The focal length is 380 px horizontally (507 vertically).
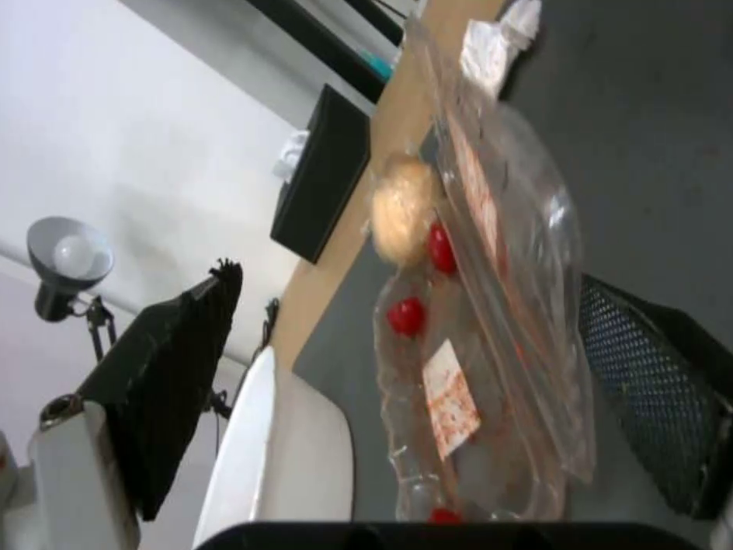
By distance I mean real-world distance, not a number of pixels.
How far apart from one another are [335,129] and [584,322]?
1.770ft

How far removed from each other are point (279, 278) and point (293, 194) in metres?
0.29

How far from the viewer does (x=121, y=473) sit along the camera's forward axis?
0.07 m

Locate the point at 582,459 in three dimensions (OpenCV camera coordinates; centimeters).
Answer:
(9.7, 6.2, 16.9)

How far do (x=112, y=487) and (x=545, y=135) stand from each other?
0.891 feet

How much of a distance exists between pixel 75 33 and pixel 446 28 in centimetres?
60.5

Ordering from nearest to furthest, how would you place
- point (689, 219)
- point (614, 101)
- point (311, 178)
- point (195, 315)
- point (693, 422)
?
point (693, 422), point (195, 315), point (689, 219), point (614, 101), point (311, 178)

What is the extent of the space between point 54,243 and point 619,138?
32.76 inches

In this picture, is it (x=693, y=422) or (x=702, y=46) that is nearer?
(x=693, y=422)

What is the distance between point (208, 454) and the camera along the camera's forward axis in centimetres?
117.3

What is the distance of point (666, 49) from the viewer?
0.19m

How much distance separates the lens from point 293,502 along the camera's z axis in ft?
0.93

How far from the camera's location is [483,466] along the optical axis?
0.21 meters

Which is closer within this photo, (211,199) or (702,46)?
(702,46)

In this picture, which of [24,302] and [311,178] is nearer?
[311,178]

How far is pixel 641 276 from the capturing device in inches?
6.74

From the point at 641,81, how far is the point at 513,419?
0.502ft

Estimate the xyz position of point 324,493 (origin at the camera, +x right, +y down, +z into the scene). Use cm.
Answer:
(-3.3, 13.3, 30.7)

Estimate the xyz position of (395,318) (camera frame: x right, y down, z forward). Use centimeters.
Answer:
(2.5, 2.8, 32.5)

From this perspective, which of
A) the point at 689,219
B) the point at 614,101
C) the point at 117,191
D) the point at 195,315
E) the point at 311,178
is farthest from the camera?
the point at 117,191

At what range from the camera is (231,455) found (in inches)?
17.91

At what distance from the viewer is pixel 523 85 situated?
29.5 centimetres

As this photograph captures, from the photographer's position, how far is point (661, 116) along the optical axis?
184mm
